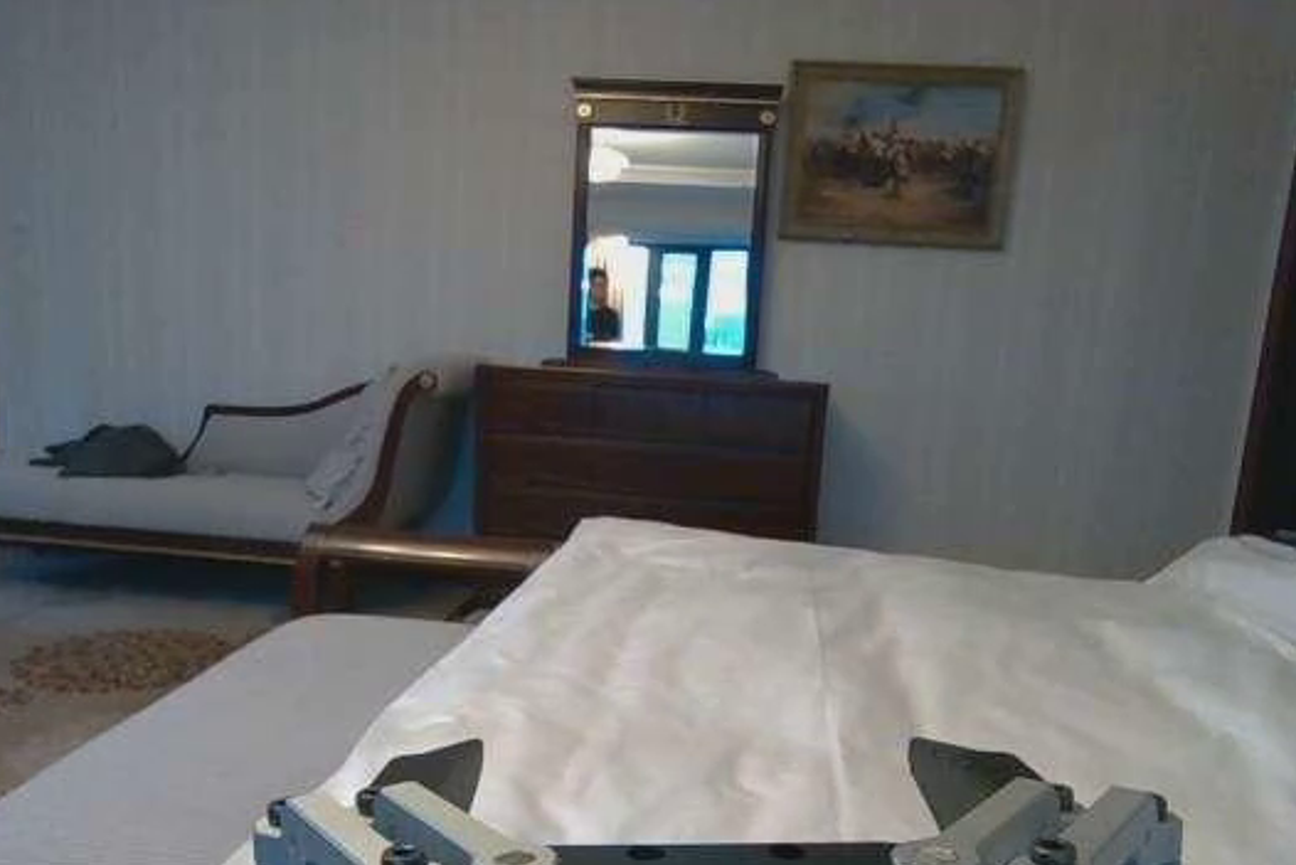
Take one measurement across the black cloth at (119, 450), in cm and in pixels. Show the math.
True size ≈ 45.2 cm
Opposite edges: (48, 450), (176, 450)
Apparent size = 176 - 48 = 128 px
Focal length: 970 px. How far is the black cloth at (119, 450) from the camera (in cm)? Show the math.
Distance from the camera = focal length × true size / apparent size = 970 × 45.2 / 128 = 342.5 cm
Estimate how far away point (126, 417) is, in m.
3.759
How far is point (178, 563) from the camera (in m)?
3.711
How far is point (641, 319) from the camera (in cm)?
351.2
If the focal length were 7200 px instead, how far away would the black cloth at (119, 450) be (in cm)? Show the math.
Distance from the camera = focal length × true size / apparent size = 7200 × 45.2 / 128 = 2542.5 cm
